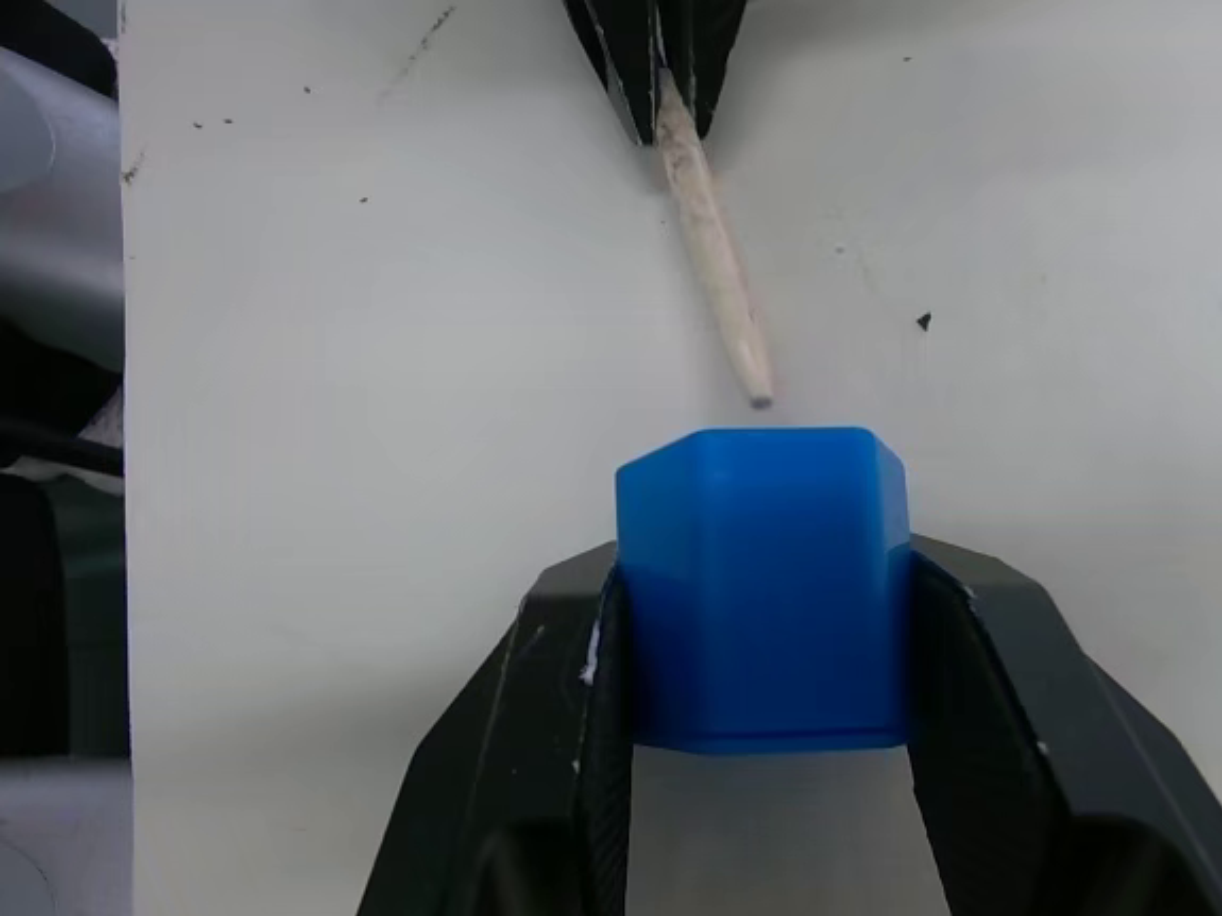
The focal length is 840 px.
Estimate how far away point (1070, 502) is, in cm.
10.8
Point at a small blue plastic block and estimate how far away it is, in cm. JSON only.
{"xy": [766, 583], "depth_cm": 7.7}
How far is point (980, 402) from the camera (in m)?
0.111
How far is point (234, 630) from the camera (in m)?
0.099
